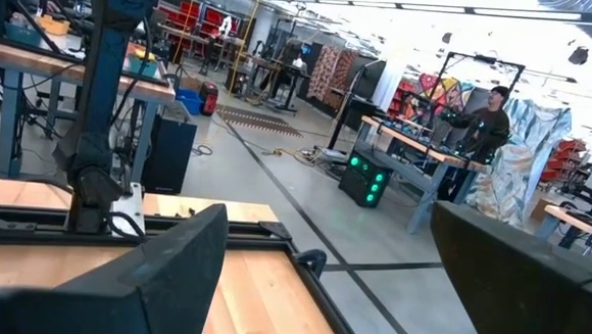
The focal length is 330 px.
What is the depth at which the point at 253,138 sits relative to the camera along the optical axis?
438.3 centimetres

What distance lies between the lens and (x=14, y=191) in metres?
0.59

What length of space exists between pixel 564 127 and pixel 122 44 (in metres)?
5.16

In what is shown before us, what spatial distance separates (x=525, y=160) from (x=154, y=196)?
15.333ft

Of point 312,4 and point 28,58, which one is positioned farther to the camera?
point 312,4

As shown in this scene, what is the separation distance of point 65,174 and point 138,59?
1666 millimetres

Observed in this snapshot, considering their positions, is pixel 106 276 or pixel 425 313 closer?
pixel 106 276

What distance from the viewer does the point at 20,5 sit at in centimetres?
153.8

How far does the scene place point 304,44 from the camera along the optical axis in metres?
5.48

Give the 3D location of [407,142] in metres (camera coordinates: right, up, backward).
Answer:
(1.107, 0.243, -3.275)

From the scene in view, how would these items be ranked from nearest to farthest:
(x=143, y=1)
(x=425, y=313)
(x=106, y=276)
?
1. (x=106, y=276)
2. (x=143, y=1)
3. (x=425, y=313)

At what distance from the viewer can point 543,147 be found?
415.0 cm

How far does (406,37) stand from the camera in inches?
203.00

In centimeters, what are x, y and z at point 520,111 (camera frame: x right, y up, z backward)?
(290.7, 71.5, -426.2)

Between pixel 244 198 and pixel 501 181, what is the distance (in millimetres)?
3384

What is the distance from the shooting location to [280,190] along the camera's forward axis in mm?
3150

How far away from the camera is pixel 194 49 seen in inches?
197.57

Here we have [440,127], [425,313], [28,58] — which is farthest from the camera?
[440,127]

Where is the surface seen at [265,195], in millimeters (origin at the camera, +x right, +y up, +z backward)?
(-268, -253, -2945)

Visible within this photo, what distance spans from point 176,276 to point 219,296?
0.49 m

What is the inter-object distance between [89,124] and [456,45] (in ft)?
17.96

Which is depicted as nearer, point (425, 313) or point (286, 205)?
point (425, 313)

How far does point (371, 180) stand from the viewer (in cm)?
344.9
